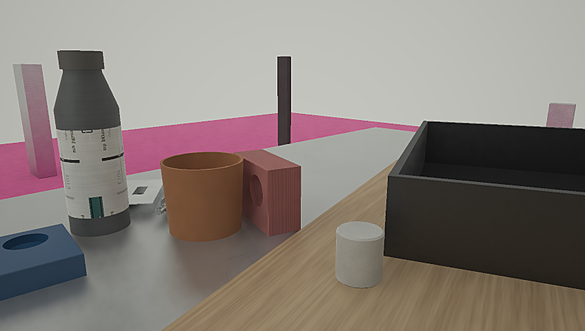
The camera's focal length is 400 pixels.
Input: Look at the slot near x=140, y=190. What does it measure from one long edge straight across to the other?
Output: ~0.010 metres
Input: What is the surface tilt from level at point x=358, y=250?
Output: ~90°
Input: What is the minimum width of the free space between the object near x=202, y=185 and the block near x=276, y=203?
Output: ~0.004 metres
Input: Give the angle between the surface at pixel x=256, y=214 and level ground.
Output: ~90°
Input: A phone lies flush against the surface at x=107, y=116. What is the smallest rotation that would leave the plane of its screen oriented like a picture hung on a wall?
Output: ~0°
